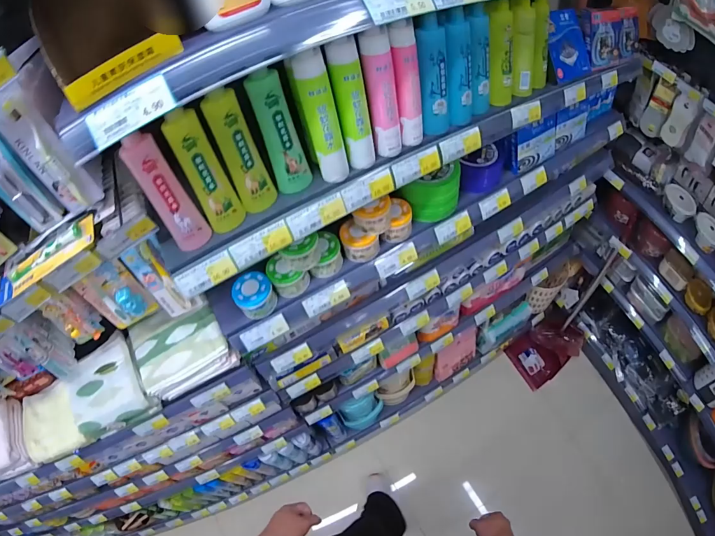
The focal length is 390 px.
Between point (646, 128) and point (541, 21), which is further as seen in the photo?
point (646, 128)

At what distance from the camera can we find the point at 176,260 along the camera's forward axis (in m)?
0.50

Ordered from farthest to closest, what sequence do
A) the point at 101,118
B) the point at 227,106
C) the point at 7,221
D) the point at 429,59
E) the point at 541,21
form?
the point at 7,221 > the point at 541,21 > the point at 429,59 > the point at 227,106 > the point at 101,118

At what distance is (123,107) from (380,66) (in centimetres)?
29.9

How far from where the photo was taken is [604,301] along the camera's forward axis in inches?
62.50

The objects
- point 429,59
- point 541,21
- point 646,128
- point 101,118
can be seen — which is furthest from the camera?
point 646,128

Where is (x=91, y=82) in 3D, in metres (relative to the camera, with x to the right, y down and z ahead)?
(-0.233, -0.171, 0.262)

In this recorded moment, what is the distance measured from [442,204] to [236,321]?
43.2 centimetres

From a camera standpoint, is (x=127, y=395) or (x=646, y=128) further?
(x=646, y=128)

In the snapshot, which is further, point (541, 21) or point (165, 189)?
point (541, 21)

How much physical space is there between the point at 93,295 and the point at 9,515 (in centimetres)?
106.5

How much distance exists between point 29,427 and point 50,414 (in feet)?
0.28

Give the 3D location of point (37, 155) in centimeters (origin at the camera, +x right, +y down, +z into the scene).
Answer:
(-37.9, -13.9, 33.8)

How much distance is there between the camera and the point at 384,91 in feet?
1.52

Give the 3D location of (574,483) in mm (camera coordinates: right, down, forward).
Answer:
(1173, 1102, 1587)

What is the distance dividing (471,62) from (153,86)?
43.3 cm

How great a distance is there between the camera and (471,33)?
0.47 meters

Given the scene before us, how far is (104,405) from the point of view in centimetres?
62.4

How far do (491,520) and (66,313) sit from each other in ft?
2.90

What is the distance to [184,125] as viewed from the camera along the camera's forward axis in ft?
1.24

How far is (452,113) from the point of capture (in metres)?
0.56

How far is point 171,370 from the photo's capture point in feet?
2.15

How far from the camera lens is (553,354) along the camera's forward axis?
165.4cm
